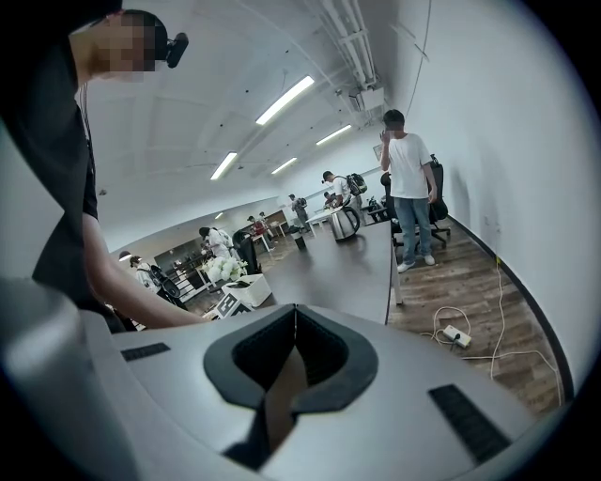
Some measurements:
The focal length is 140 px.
Need the closer of the surface at column 319, row 283 and the surface at column 413, row 285 to the camera.
The surface at column 319, row 283.
What depth would a depth sensor at the camera report for the surface at column 259, row 183 in cm?
602 centimetres.
How far do you reckon the surface at column 367, row 110 is from the surface at column 294, row 258 in cm?
485 centimetres.
Which has the larger distance to the camera, the surface at column 294, row 258 or the surface at column 236, row 205?
The surface at column 236, row 205.
I wonder if the surface at column 297, row 159 is further away from the camera than the surface at column 367, row 110. Return a boolean.
True
What is the Euclidean distance between the surface at column 259, row 183 and the surface at column 236, row 205 in cm?
165 centimetres.
Let me check the distance from the surface at column 297, row 159 to the surface at column 319, row 283. Give it in cm.
624 centimetres.
